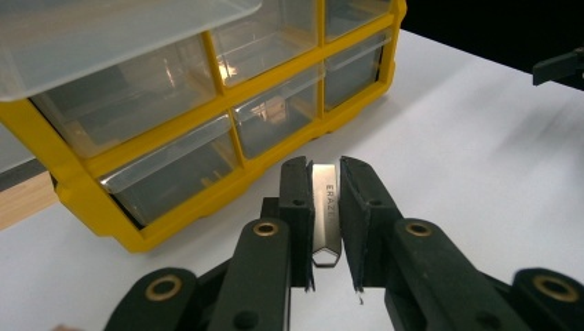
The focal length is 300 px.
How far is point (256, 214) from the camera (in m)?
0.318
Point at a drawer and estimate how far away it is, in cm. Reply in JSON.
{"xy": [102, 108], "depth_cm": 20.1}
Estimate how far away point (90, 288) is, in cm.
27.4
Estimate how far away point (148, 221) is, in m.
0.286
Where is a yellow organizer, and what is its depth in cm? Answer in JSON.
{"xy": [154, 135], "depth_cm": 23.4}
